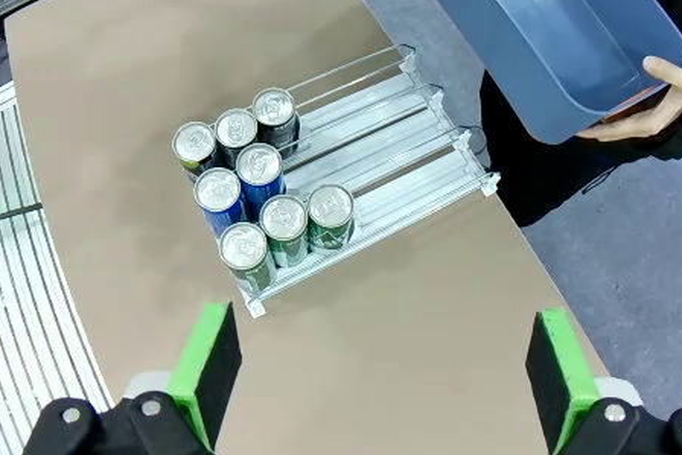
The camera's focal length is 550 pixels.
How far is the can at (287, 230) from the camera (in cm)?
59.0
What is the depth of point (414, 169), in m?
0.774
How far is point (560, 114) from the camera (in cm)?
51.8
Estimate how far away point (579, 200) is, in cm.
180.7
